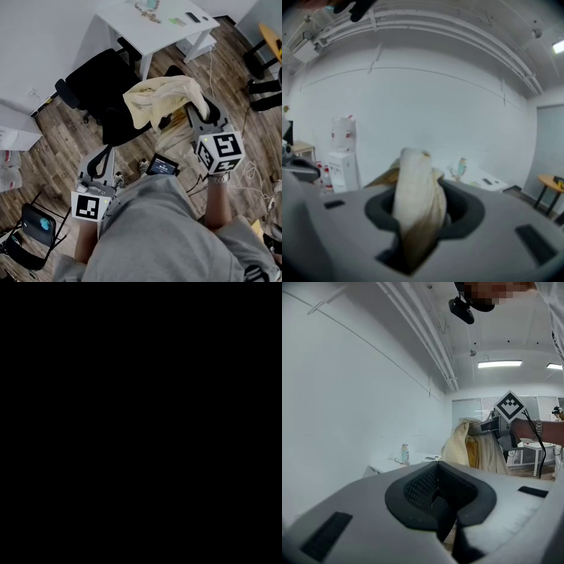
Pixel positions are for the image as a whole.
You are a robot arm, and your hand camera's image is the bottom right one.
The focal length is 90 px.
Not the pixel distance, the real one: how far is pixel (385, 402) from the garment seen at (476, 449) in metres? Roughly is fine. Reply in plain English.
Answer: The real-world distance between pixel (385, 402) and the garment seen at (476, 449) is approximately 1.2 meters.
Which of the two, the garment seen at (476, 449) or pixel (449, 335), is further from the camera? Reply in plain English.
Answer: Checking the garment seen at (476, 449) against pixel (449, 335), the farther from the camera turns out to be pixel (449, 335).
Answer this for the image: pixel (390, 389) closer to the camera than pixel (423, 398)? (Y/N)
Answer: Y.
Depth estimate for pixel (503, 437), please. [metres] Roughly is fine. Reply in plain English.
Answer: Measured from the camera, pixel (503, 437) is 0.2 meters away.
Between pixel (456, 368) and pixel (378, 409), which is further from where the shot was taken? Reply in plain English.
Answer: Out of pixel (378, 409) and pixel (456, 368), the one further from the camera is pixel (456, 368).
Could you work out the distance between pixel (390, 389) and pixel (456, 368) in metres? Roughly is fine. Reply in plain English.
Answer: The direct distance between pixel (390, 389) and pixel (456, 368) works out to 2.6 meters.
What's the camera's distance to pixel (385, 402) in metres? Roughly is fine. Reply in plain English.
Answer: Pixel (385, 402) appears at a camera distance of 1.2 meters.
Pixel (449, 335) to pixel (503, 437), how far in metres? Roughly is fine. Reply in plain English.
Answer: Straight-line distance, pixel (449, 335) to pixel (503, 437): 3.1 meters.
